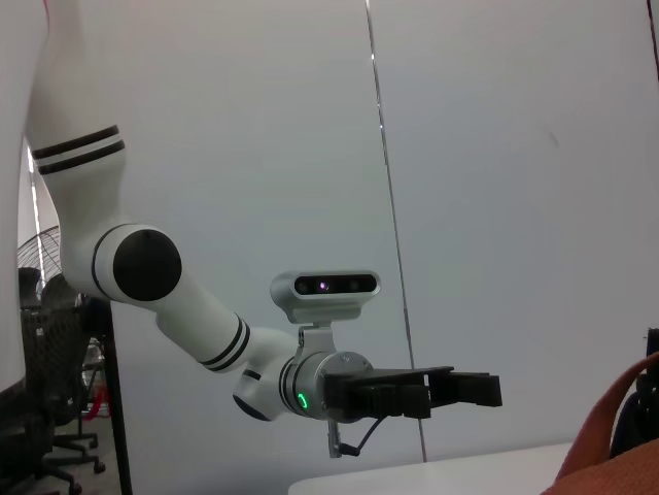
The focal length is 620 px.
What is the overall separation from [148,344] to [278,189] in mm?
272

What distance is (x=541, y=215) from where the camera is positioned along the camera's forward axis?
0.834 m

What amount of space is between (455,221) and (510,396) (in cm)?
24.5

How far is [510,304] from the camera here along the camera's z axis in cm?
83.5

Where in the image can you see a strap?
(608, 443)

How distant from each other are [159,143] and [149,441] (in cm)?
39.6

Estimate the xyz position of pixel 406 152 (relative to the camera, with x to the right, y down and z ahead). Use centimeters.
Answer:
(9.3, -12.9, 83.1)

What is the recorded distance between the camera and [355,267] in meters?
0.828

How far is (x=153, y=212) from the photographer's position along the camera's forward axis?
811mm

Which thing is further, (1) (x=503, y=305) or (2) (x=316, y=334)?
(1) (x=503, y=305)

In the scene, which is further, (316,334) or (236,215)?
(236,215)

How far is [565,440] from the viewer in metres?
0.837

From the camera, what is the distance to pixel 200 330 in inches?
22.83

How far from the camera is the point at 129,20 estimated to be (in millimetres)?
808

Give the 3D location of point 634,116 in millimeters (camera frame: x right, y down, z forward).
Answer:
(397, -177, 839)

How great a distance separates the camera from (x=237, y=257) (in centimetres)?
81.9

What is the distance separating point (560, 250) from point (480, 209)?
0.391 feet
